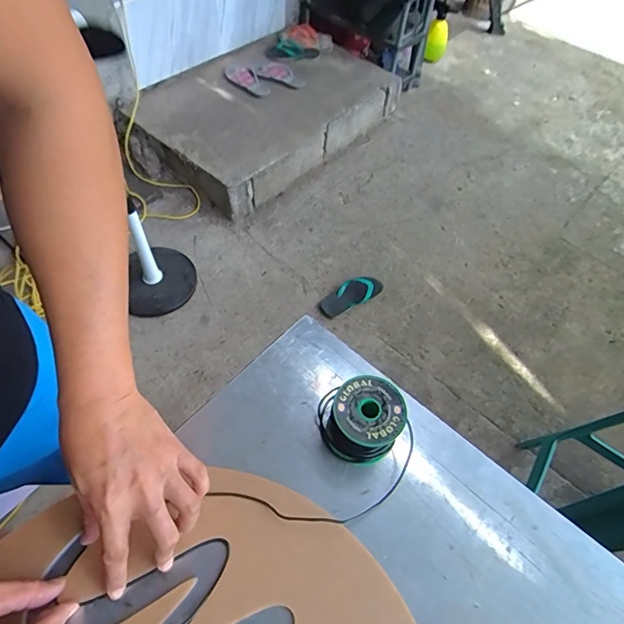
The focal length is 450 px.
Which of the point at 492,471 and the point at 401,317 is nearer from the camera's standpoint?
the point at 492,471

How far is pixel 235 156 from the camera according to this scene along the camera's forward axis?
1.582 m

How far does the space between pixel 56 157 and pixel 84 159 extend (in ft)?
0.058

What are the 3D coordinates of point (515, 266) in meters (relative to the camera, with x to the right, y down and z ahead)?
(0.753, -0.169, 1.674)

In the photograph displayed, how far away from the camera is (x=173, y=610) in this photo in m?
0.387

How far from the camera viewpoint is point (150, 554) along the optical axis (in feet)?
1.324

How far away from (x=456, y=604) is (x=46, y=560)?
36.5 centimetres

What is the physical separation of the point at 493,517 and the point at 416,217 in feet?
4.732

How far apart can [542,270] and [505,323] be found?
30.5cm

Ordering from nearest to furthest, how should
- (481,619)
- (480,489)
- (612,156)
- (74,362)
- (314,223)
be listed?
(74,362) → (481,619) → (480,489) → (314,223) → (612,156)

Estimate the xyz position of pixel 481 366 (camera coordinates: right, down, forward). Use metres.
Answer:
(0.526, 0.168, 1.401)

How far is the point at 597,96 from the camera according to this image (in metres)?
2.328

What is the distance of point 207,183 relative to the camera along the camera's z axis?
160.2 centimetres

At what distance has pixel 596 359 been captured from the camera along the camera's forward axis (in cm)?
148.9

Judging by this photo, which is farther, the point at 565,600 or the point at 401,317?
the point at 401,317

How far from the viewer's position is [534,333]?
151.1cm

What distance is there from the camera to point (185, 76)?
1824 millimetres

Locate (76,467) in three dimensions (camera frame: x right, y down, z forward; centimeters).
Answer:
(-19.0, 12.5, 36.4)

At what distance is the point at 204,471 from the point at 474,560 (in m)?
0.268

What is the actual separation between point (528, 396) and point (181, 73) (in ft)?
5.759

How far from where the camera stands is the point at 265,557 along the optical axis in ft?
1.349

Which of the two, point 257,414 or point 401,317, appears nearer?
point 257,414

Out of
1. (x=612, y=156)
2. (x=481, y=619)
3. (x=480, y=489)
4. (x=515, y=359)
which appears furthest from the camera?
(x=612, y=156)
